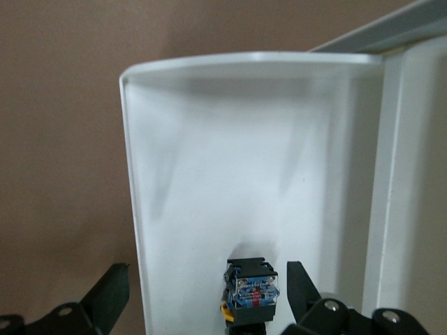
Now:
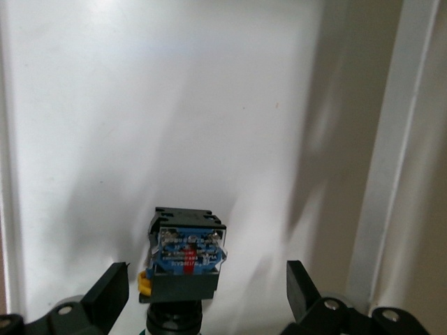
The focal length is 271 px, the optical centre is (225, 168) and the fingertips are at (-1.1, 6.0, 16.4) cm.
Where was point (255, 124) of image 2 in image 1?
[289, 195]
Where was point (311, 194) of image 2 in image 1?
[335, 234]
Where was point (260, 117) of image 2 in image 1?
[293, 190]
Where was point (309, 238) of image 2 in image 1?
[336, 264]
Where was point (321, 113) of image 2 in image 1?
[336, 180]
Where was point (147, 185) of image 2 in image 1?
[221, 246]
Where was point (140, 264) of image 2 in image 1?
[220, 297]
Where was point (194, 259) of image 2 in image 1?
[259, 296]
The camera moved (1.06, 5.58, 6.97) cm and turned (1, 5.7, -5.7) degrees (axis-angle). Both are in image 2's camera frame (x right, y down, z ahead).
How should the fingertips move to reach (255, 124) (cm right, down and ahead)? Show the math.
Same point in image 1: (289, 195)
Lens distortion: small
Corrected for the turn = (289, 195) rotated by (-1, -5.7, 5.7) degrees = (258, 204)
Parallax in y = 204 - 124 = 80 px
Pixels from centre = 204 - 168 = 36 px
Depth = (focal length * move down - pixels from centre * move ahead) / parallax = (271 * 5.58 - 36 * 6.97) / 80 = (1512.18 - 250.92) / 80 = 1261.26 / 80 = 15.8 cm
Right of the camera = (x - centre x) * depth / focal length = (255 - 225) * 15.8 / 271 = 1.7 cm
Down from the camera = (y - centre y) * depth / focal length = (124 - 168) * 15.8 / 271 = -2.6 cm
Offset = (right, down, depth) - fingertips = (1.7, -2.6, 15.8) - (-1.1, 6.0, 16.4) = (2.8, -8.6, -0.6) cm
Would the fingertips close on that exact spot? no
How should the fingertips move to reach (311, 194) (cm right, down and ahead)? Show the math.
Same point in image 1: (335, 234)
Lens distortion: small
Corrected for the turn = (335, 234) rotated by (-1, -5.7, 5.7) degrees = (298, 246)
Parallax in y = 246 - 194 = 52 px
Pixels from centre = 246 - 168 = 78 px
Depth = (focal length * move down - pixels from centre * move ahead) / parallax = (271 * 5.58 - 78 * 6.97) / 52 = (1512.18 - 543.66) / 52 = 968.52 / 52 = 18.6 cm
Right of the camera = (x - centre x) * depth / focal length = (311 - 225) * 18.6 / 271 = 5.9 cm
Down from the camera = (y - centre y) * depth / focal length = (194 - 168) * 18.6 / 271 = 1.8 cm
Offset = (right, down, depth) - fingertips = (5.9, 1.8, 18.6) - (-1.1, 6.0, 16.4) = (7.0, -4.2, 2.2) cm
Would the fingertips close on that exact spot? no
